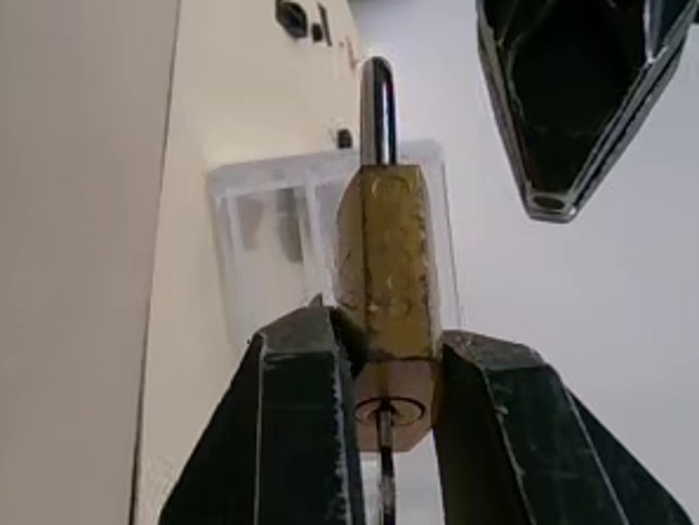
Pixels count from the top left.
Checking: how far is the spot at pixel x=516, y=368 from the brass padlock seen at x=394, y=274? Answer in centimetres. I get 1.9 centimetres.
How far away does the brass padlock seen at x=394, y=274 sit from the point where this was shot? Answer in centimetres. Somewhere near 10.0 centimetres.
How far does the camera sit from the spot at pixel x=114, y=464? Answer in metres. It's roughly 0.310 metres from the lens.
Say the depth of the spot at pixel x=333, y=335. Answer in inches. Somewhere near 3.8 inches.
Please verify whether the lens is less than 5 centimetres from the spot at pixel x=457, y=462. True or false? False
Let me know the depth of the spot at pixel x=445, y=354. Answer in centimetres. The camera is 9.9 centimetres from the spot at pixel x=445, y=354.
